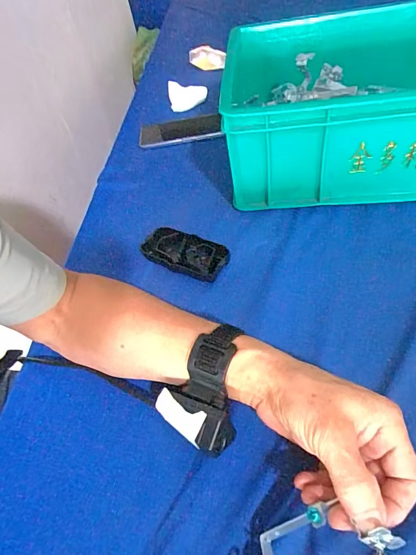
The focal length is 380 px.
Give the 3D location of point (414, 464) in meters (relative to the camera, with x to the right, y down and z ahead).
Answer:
(0.134, 0.121, 0.245)

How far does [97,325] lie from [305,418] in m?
0.21

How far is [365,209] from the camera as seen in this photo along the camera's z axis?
50.2 centimetres

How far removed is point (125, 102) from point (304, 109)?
1112 millimetres

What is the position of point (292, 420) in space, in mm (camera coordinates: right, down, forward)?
(58, 97, 257)

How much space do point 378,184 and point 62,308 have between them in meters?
0.41

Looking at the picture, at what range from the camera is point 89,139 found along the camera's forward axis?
1176 mm

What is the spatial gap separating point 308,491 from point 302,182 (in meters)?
0.37

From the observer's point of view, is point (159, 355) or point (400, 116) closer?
point (159, 355)

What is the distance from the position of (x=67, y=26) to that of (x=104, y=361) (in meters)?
1.13

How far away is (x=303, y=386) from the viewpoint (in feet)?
0.87

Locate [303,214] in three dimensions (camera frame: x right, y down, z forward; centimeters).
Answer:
(13.3, -8.7, 52.1)

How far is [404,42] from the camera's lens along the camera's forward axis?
0.61 meters

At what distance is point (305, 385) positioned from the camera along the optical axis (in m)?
0.27

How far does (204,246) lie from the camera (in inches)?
18.43

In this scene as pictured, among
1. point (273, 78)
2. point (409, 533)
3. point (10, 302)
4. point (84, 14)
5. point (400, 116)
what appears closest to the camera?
point (409, 533)

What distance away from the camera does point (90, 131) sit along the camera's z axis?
118.3 cm

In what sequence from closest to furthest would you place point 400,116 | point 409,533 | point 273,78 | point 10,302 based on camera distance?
point 409,533 < point 10,302 < point 400,116 < point 273,78

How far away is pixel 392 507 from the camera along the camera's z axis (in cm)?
23.6

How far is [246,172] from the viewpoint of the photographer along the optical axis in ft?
1.64

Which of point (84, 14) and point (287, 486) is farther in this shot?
point (84, 14)

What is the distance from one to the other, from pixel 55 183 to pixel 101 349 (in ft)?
2.70

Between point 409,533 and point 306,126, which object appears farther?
point 306,126
